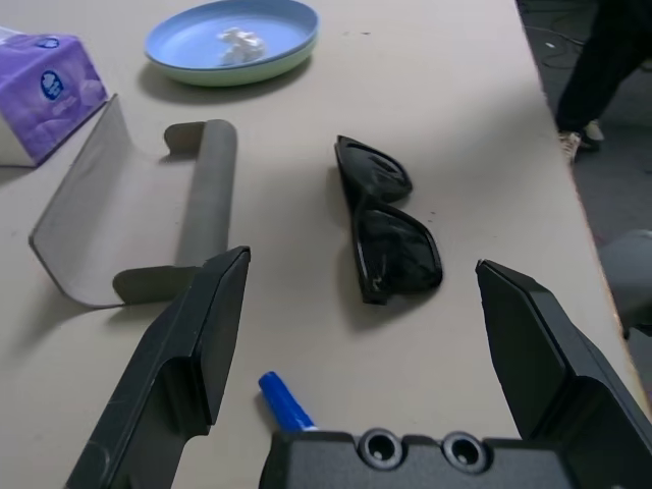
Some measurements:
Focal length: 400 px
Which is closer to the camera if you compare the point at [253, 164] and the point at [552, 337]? The point at [552, 337] is in front.
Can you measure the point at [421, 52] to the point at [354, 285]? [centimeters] roughly 34.1 cm
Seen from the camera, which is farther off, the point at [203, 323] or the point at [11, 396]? It's the point at [11, 396].
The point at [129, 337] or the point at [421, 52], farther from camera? Probably the point at [421, 52].
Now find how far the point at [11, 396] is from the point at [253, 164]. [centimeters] Approximately 21.3 cm.
